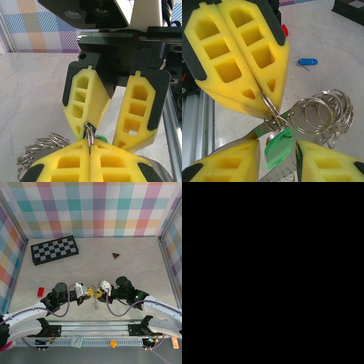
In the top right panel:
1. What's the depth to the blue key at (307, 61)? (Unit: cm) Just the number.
36.5
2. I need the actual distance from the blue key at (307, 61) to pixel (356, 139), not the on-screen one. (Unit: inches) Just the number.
8.0
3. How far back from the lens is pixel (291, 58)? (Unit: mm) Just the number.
385
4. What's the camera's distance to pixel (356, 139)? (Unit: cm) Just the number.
24.8
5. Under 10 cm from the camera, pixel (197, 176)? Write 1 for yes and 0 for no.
1
